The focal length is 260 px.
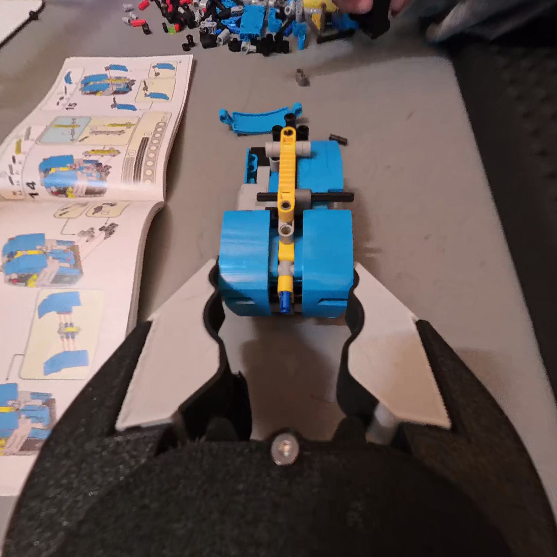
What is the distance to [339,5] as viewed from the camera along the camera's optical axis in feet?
0.829

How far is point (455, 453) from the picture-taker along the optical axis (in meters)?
0.052

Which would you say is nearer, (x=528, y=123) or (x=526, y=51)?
(x=528, y=123)

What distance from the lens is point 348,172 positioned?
0.211m

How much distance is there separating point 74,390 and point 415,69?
39.3 centimetres

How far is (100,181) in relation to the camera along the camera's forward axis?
201mm

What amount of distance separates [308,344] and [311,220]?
77mm

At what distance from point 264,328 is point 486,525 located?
0.130 m

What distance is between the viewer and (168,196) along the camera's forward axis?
20.7 cm

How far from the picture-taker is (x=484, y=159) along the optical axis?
208mm

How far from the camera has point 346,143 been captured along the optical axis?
8.68 inches

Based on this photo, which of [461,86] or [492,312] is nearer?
[492,312]

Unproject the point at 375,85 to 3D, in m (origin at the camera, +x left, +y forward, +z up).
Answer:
(-0.097, 0.253, 0.190)

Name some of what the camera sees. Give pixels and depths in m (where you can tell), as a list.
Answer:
- loose curved blue panel [264,119]: 0.235 m
- grey table [412,209]: 0.194 m
- black pin [338,139]

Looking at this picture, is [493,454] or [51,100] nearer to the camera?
[493,454]

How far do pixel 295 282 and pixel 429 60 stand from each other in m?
0.307

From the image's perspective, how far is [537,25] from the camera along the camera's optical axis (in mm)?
244

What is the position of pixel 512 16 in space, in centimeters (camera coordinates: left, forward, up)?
(-21.1, 22.7, 23.5)
